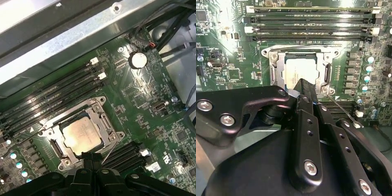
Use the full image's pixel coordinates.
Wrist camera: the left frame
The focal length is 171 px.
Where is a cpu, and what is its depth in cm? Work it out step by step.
Pixel: (80, 137)
Edges: (65, 144), (95, 129)
Span in the image = √((95 − 65)² + (144 − 129)²) = 34 px
Physical span ≈ 4.5 cm
Distance = focal length × physical span ÷ span in the image = 171 × 4.5 ÷ 34 = 22.6 cm
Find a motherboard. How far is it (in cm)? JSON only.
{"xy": [146, 97], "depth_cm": 23.4}
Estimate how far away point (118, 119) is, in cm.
23.5
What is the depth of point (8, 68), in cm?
7.6
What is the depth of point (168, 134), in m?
0.240
